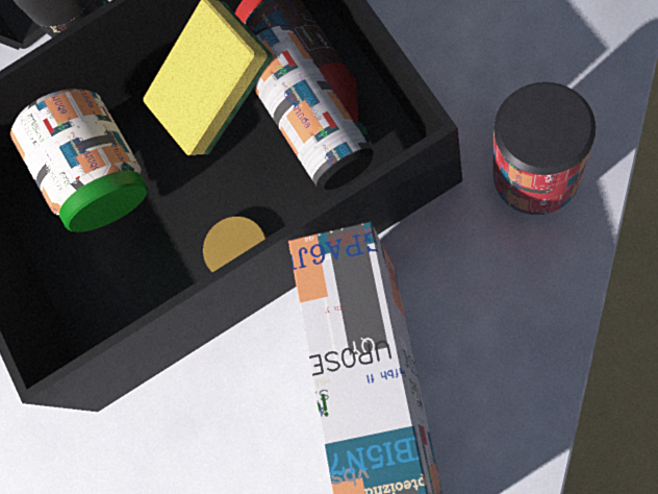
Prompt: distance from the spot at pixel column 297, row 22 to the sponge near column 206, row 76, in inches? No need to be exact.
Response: around 4 inches

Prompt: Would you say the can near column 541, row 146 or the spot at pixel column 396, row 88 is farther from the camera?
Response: the spot at pixel column 396, row 88

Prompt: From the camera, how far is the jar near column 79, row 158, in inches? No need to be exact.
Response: around 25 inches

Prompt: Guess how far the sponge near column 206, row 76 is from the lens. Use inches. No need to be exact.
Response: around 25 inches

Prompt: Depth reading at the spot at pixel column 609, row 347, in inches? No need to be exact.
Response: around 54 inches

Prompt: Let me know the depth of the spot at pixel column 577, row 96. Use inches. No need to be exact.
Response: around 23 inches

